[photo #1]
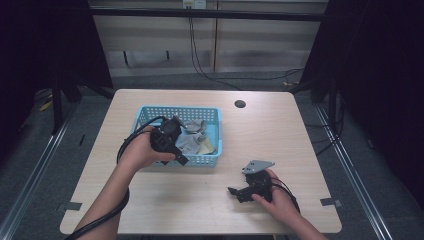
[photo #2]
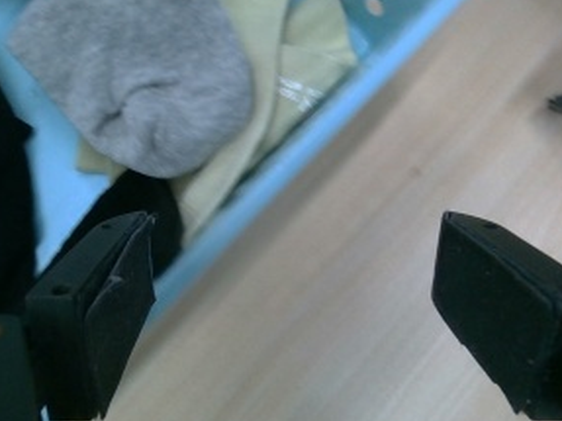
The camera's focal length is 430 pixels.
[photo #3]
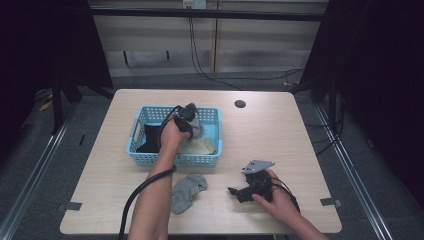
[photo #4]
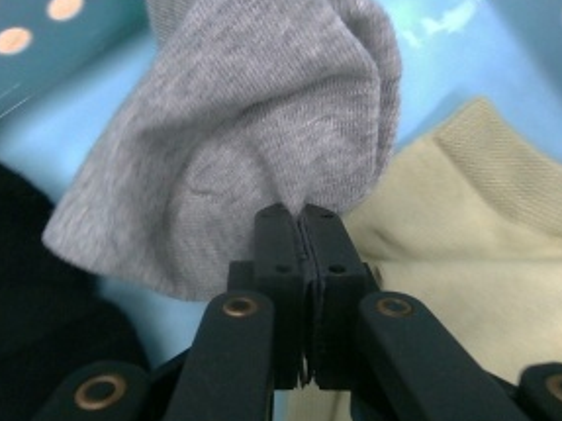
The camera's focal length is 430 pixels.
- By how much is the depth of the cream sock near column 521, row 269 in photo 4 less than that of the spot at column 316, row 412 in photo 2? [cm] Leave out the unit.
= 9.6
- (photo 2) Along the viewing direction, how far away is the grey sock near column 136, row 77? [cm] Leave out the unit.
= 17.5
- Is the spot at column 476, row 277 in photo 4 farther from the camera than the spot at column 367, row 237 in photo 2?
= No
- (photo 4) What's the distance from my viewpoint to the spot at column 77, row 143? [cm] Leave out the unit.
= 11.6
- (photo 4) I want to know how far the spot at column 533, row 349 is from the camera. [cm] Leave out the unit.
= 11.3
